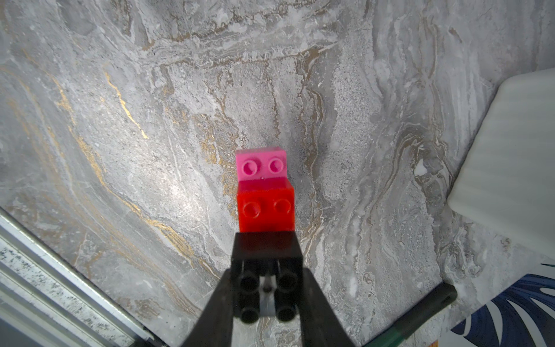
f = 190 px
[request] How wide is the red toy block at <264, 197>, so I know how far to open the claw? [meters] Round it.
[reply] 0.03 meters
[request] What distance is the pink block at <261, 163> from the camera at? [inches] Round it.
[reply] 4 inches
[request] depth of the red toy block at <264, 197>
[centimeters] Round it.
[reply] 10 centimeters
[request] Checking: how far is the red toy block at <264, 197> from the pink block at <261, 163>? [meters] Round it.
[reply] 0.02 meters
